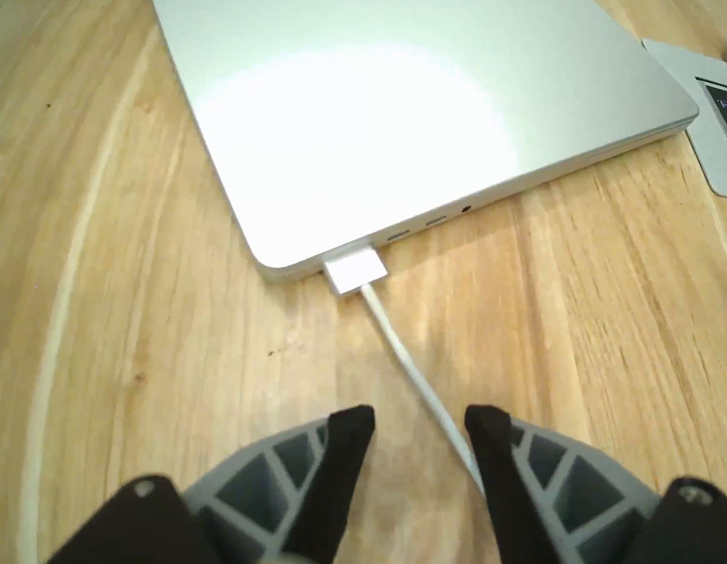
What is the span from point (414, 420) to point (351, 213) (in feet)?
0.228

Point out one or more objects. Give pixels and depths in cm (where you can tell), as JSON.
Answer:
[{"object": "charging cable", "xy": [413, 359]}, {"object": "desk", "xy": [623, 352], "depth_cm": 14.2}, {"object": "MacBook", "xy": [352, 79], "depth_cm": 16.6}]

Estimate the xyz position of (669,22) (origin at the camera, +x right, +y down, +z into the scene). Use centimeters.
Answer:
(20.8, -18.5, 24.7)

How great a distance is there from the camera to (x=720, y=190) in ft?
0.595

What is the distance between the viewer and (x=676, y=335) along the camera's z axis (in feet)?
0.481

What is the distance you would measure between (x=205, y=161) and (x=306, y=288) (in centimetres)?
6.6

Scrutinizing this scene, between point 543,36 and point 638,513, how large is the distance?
0.209 m

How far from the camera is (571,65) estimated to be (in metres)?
0.184

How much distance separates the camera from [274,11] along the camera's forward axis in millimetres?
182

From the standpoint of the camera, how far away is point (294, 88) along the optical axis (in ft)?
0.532

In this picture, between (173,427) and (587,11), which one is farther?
(587,11)

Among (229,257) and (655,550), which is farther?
(229,257)

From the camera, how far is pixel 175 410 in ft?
0.416

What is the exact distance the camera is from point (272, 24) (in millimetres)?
178

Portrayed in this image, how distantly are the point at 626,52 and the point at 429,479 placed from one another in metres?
0.225

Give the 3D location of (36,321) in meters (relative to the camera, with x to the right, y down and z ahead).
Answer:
(-0.109, 0.012, 0.135)

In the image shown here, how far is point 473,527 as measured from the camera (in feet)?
0.381

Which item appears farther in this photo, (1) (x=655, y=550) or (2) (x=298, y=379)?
(2) (x=298, y=379)
